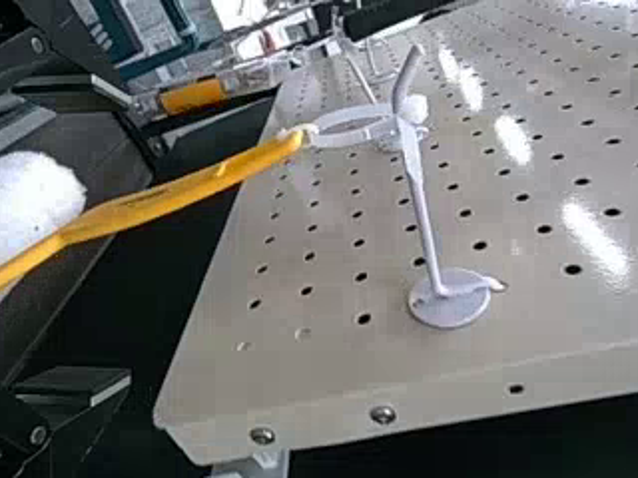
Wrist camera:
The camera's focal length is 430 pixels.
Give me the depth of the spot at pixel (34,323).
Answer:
44.7cm
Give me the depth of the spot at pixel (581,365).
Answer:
14.6cm
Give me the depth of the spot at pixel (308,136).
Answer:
14.0cm
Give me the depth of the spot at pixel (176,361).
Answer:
21.1cm
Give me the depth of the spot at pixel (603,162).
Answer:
21.8cm
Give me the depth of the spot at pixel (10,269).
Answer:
14.3cm
